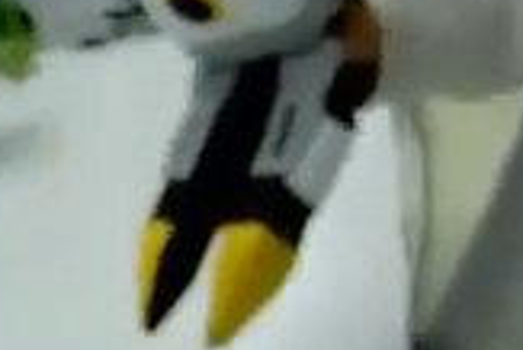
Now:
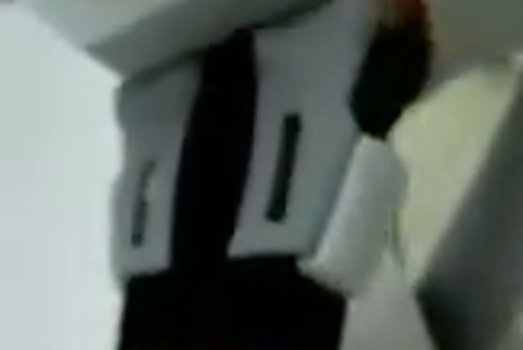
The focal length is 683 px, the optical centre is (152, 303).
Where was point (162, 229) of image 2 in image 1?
moved
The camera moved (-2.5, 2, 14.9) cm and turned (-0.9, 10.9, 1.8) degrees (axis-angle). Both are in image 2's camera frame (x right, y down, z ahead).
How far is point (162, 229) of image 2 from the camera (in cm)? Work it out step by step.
Match in image 1: it moved, so can't triangulate
Depth by eye ~ 16.5 cm
